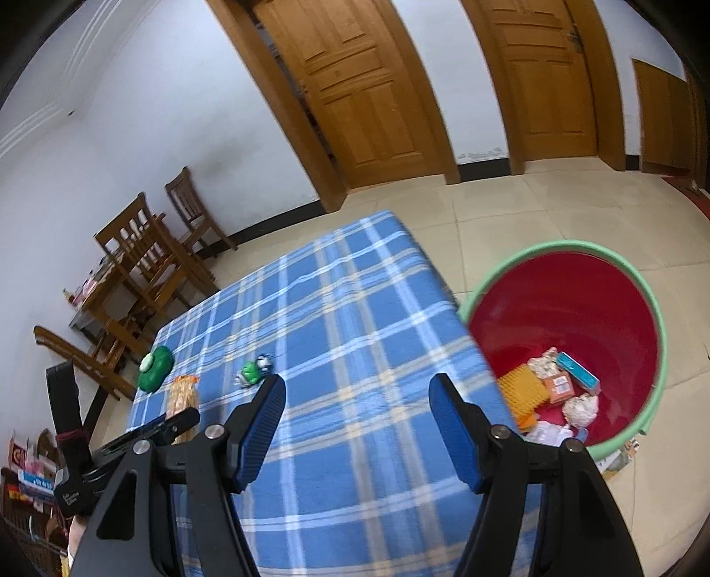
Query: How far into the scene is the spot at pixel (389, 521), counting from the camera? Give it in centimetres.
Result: It's roughly 14.3 cm from the lens.
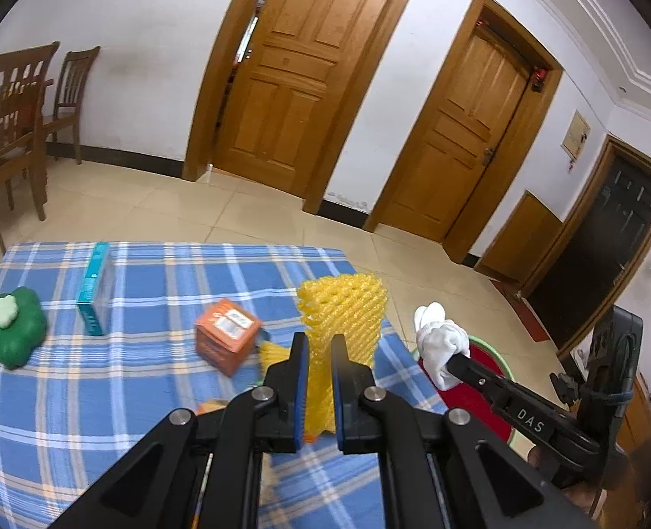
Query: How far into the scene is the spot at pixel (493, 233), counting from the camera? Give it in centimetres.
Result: It's roughly 203.4 cm from the lens.
